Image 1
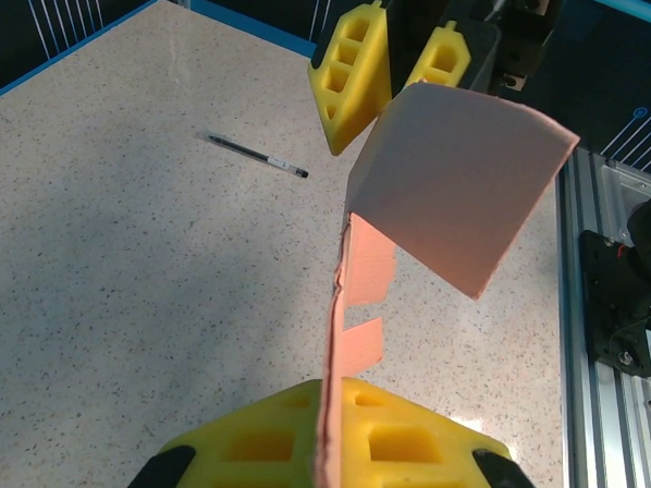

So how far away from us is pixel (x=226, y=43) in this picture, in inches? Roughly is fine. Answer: approx. 26 in
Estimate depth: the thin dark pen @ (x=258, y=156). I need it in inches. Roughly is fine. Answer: approx. 21 in
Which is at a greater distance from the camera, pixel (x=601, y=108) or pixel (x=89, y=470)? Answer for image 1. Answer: pixel (x=601, y=108)
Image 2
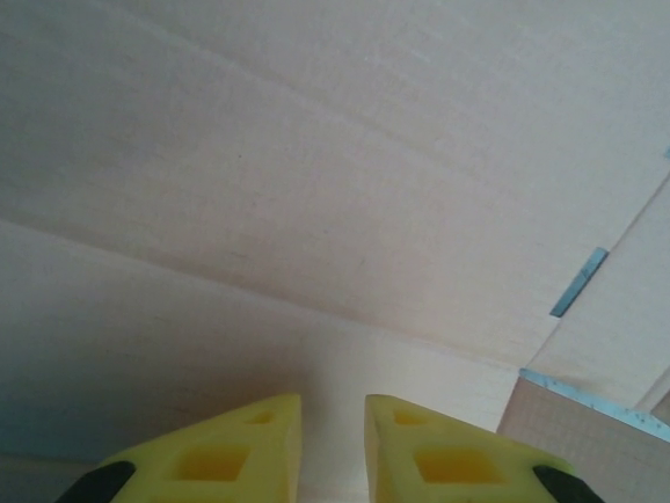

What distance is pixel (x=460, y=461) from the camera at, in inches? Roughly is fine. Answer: approx. 3 in
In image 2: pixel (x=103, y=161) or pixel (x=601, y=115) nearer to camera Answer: pixel (x=103, y=161)
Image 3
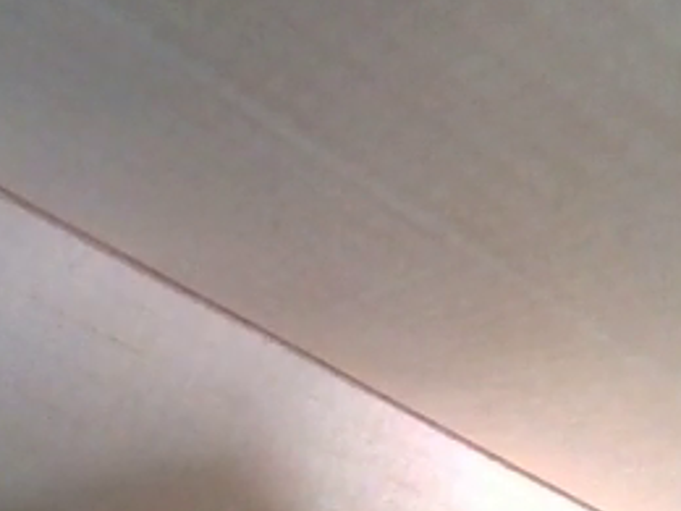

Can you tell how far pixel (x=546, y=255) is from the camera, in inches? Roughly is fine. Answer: approx. 3 in
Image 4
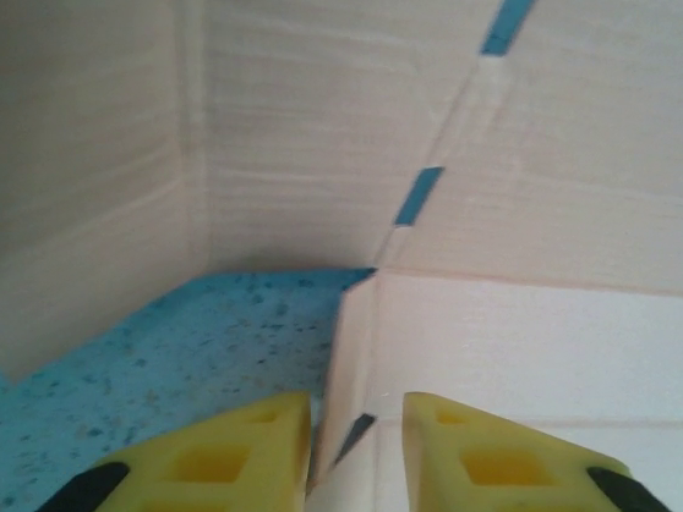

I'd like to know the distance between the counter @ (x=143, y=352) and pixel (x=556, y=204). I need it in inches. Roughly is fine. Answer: approx. 4 in
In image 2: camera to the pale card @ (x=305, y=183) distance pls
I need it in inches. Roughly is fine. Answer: approx. 3 in
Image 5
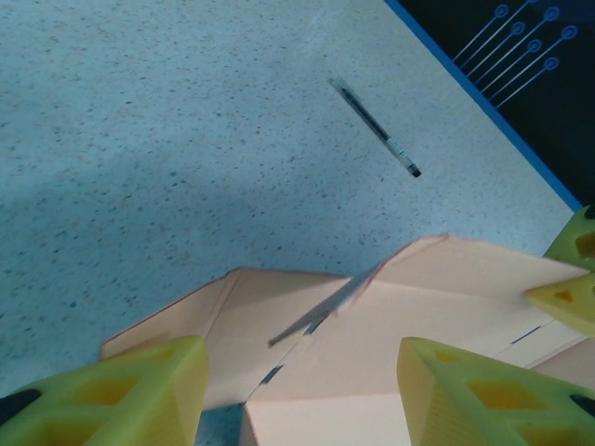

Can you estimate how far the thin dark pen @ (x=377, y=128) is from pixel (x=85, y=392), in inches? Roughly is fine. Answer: approx. 15 in
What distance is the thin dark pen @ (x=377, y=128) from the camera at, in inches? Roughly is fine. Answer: approx. 16 in
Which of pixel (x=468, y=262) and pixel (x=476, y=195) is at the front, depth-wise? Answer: pixel (x=468, y=262)
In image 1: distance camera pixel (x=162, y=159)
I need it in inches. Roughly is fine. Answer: approx. 19 in
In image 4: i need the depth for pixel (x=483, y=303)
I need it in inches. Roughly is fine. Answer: approx. 5 in
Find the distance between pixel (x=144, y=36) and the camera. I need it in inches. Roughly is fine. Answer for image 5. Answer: approx. 12 in
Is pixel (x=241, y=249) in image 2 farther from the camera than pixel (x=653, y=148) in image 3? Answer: yes
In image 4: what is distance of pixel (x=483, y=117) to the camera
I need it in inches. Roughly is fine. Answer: approx. 3 in
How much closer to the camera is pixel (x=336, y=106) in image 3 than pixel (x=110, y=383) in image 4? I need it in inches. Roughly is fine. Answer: 2 in
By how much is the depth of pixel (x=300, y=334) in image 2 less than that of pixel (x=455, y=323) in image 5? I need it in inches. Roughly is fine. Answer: 3 in
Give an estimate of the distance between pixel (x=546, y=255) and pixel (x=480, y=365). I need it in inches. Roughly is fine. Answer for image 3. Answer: approx. 1 in
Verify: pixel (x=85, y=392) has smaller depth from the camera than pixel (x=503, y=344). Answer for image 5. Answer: yes
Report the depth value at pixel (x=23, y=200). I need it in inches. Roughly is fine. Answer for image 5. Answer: approx. 8 in
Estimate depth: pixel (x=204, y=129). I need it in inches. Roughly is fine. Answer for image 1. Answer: approx. 21 in
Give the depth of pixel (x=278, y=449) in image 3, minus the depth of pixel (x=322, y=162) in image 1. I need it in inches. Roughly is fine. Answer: -18 in
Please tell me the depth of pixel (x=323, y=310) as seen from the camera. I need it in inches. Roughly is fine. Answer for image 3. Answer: approx. 4 in
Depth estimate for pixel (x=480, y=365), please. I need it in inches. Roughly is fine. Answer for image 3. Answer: approx. 4 in
